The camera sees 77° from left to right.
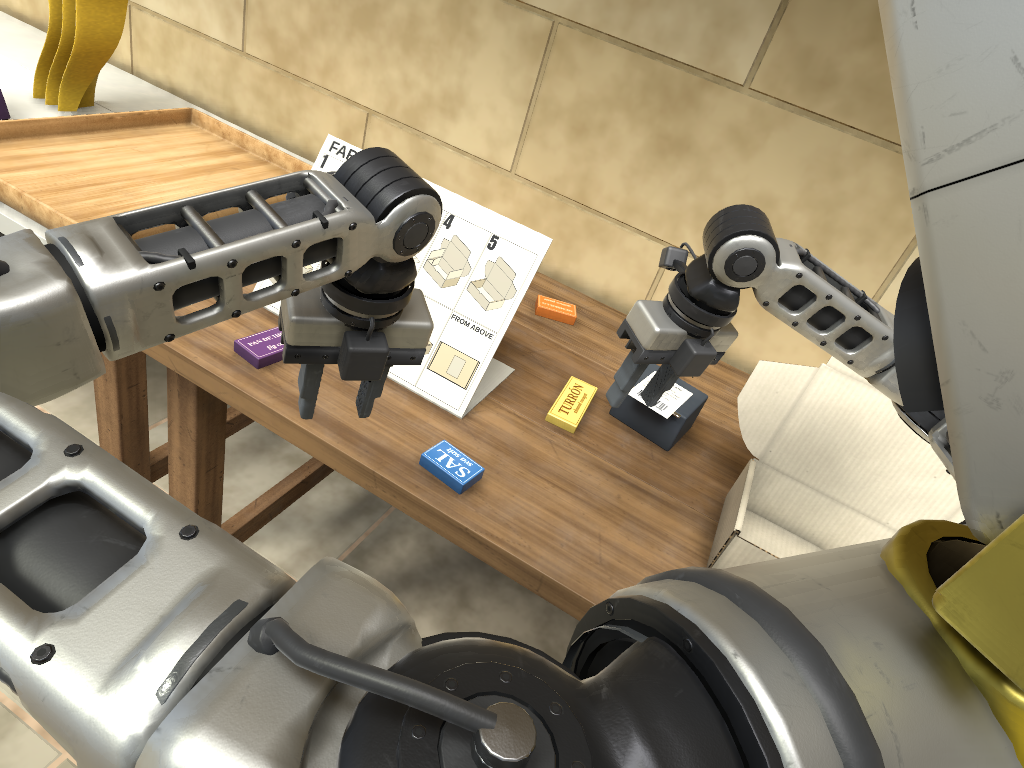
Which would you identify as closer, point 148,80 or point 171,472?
point 171,472

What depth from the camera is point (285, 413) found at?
2.881 ft

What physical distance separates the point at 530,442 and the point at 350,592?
78.2cm

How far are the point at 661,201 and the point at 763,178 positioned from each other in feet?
0.66

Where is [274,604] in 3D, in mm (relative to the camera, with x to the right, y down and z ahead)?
(-76, 70, 204)

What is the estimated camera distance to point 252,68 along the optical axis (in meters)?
1.65

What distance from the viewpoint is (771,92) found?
117.8cm

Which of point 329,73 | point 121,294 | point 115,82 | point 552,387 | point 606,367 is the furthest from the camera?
point 115,82

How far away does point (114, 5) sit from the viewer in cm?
142.2

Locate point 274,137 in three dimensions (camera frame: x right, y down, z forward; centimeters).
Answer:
(-63.3, -65.7, 170.7)

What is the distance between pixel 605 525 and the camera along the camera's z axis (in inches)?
34.68

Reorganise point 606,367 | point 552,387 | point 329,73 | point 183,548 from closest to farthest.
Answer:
point 183,548
point 552,387
point 606,367
point 329,73

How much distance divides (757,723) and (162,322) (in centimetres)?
32.7

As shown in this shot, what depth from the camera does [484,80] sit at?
4.592 ft

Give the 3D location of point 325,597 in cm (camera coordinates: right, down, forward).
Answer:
(-5.8, 6.6, 19.9)

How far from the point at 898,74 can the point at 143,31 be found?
82.44 inches

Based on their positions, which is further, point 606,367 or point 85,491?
point 606,367

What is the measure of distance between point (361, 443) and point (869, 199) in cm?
100.9

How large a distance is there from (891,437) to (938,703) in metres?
0.77

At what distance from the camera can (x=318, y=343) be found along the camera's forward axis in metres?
0.48

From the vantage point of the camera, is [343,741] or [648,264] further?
[648,264]

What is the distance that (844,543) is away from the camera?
0.95 metres

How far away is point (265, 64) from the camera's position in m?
1.63
